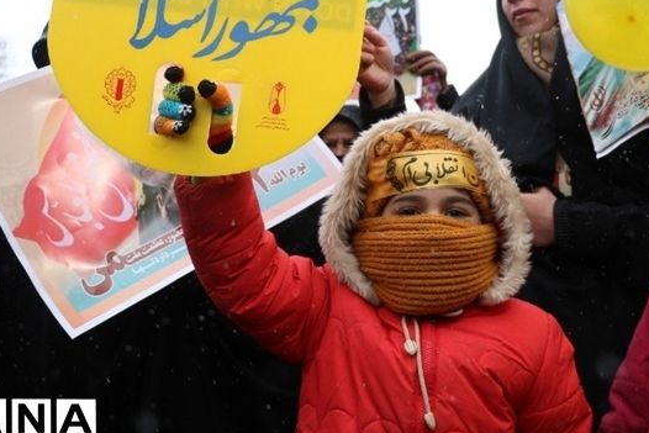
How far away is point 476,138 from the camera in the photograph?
118 inches

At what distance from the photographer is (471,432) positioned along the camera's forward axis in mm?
2771

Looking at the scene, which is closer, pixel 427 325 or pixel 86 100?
pixel 86 100

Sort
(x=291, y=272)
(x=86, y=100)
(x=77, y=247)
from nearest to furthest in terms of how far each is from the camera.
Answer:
(x=86, y=100)
(x=291, y=272)
(x=77, y=247)

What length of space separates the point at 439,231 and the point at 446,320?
217 mm

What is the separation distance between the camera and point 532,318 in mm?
2931

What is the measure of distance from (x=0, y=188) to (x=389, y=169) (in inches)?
45.4

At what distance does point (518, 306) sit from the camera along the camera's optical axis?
9.71 feet

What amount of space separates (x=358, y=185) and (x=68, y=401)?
1289 mm

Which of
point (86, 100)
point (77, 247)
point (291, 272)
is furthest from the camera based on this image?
point (77, 247)

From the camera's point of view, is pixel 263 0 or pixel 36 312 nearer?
pixel 263 0

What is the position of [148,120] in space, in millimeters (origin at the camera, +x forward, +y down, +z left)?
(2411, -180, 327)

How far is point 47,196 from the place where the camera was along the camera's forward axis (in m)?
3.51

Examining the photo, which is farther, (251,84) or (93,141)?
(93,141)

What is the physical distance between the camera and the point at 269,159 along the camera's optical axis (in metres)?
2.40

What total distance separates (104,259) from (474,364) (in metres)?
1.14

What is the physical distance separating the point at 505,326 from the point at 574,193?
0.77m

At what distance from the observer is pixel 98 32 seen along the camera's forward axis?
8.02 ft

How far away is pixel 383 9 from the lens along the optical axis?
594cm

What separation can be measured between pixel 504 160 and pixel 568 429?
2.12 feet

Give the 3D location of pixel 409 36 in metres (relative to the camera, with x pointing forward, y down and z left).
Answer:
(5.92, -0.84, -0.39)

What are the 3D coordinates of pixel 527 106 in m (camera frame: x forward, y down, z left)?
(3.64, -0.32, -0.58)

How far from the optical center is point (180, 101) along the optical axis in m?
2.36
